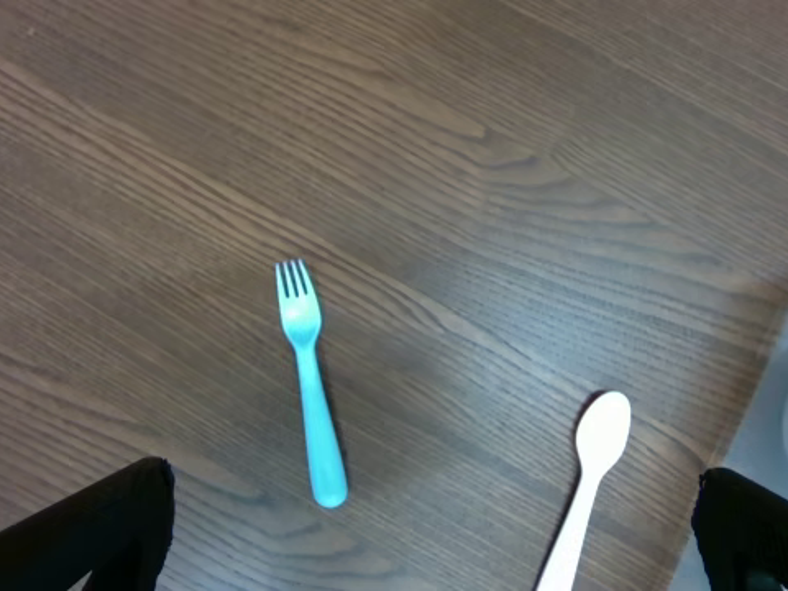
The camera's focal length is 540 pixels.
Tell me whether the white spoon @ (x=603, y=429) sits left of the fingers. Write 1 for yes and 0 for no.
0
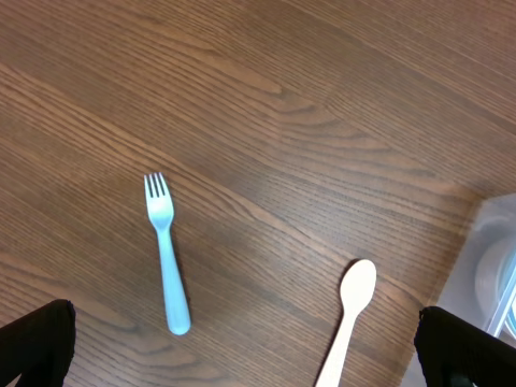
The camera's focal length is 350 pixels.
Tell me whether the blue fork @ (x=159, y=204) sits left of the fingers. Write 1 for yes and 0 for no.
1
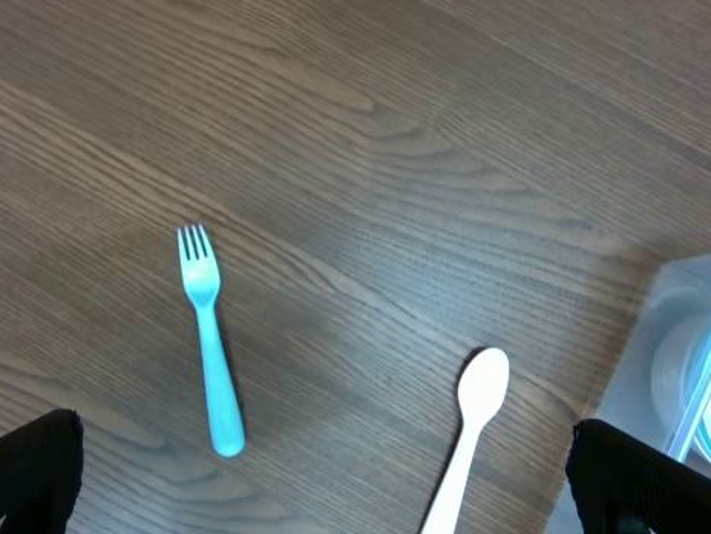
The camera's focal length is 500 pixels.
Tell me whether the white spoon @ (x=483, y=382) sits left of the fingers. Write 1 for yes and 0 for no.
0
